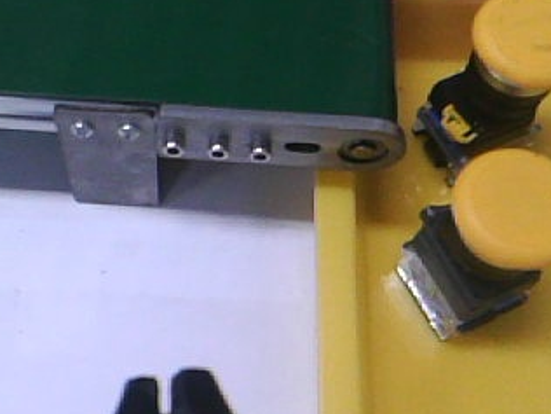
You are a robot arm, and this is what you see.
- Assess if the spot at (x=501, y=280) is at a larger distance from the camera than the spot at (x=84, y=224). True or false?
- false
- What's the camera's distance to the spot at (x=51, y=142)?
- 12.7 inches
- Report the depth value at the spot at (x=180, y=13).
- 11.4 inches
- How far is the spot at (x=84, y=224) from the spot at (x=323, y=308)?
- 3.9 inches
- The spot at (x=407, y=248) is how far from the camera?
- 12.4 inches
